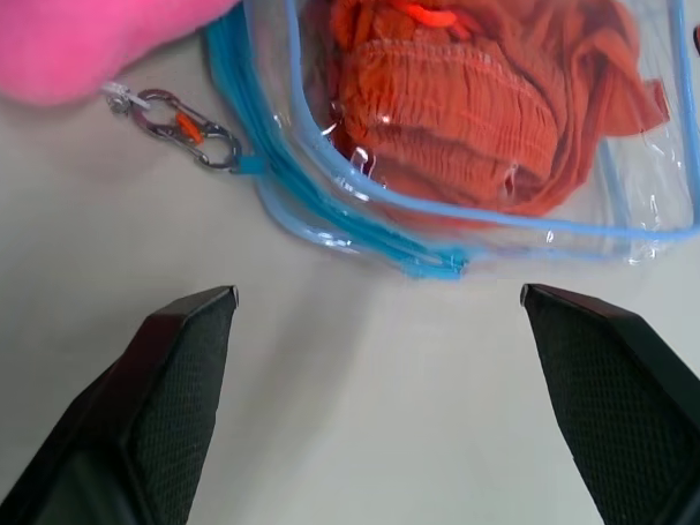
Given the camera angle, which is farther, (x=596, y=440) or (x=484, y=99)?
(x=484, y=99)

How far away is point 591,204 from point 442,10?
12.7 cm

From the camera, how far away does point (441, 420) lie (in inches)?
5.94

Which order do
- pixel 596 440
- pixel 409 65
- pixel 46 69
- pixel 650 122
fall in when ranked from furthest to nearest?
pixel 650 122 > pixel 409 65 > pixel 46 69 > pixel 596 440

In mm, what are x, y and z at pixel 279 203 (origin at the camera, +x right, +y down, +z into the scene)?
(-22, -18, 141)

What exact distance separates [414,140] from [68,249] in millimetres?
97

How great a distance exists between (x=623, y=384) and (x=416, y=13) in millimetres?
114

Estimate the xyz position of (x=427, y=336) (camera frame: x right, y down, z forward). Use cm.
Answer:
(2.6, 2.5, 15.7)

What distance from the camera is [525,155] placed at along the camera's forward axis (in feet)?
0.491

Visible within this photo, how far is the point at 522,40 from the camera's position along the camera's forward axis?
0.156m

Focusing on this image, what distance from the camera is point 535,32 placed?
0.160 meters

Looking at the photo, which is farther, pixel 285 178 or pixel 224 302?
pixel 285 178

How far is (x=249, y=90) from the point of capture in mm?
132

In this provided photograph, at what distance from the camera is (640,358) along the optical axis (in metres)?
0.066

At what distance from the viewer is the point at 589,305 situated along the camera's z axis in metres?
0.081

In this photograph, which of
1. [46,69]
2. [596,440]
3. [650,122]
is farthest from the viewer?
[650,122]

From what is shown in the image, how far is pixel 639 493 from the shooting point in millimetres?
65

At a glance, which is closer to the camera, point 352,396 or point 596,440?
point 596,440

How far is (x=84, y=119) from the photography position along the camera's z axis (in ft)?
0.390

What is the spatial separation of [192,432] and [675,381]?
0.233 feet

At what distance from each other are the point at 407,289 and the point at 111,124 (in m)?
0.103

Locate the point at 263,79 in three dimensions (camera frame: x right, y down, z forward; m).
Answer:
(-0.025, -0.052, 0.130)
